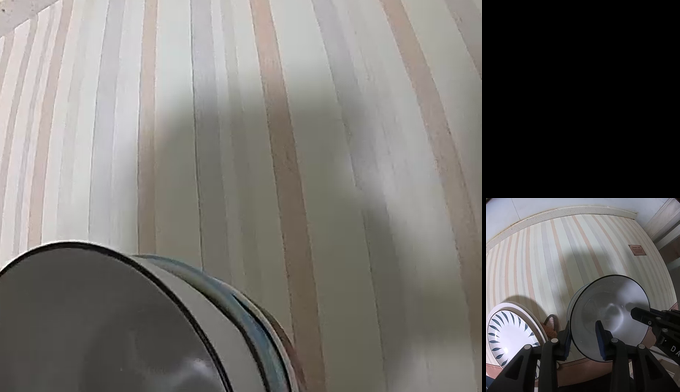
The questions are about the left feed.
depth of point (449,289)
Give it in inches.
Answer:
7.3 in.
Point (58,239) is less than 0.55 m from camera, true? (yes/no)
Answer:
yes
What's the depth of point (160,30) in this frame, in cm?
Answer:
About 31.4 cm from the camera.
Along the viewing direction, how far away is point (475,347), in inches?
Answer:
6.8 in, roughly.
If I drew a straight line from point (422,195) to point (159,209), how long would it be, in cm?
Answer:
I'd say 14.1 cm.
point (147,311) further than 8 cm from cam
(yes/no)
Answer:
yes
